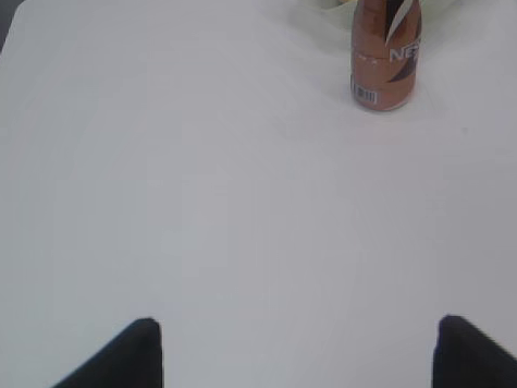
axial distance tip to the coffee located at (384, 57) (m) = 0.347
the coffee located at (384, 57) left-right offset (m; use signs: + is left) = -0.074
